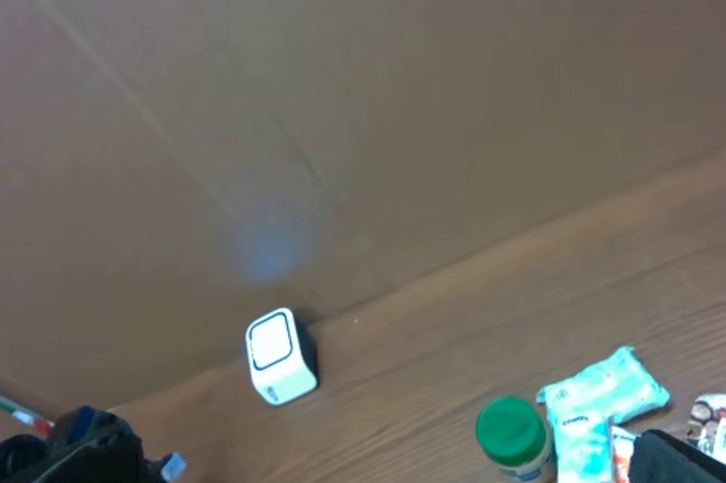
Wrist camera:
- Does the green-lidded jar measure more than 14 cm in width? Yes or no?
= No
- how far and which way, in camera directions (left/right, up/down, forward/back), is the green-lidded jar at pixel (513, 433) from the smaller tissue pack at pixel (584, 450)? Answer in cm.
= left: 6.6, up: 1.3, forward: 1.1
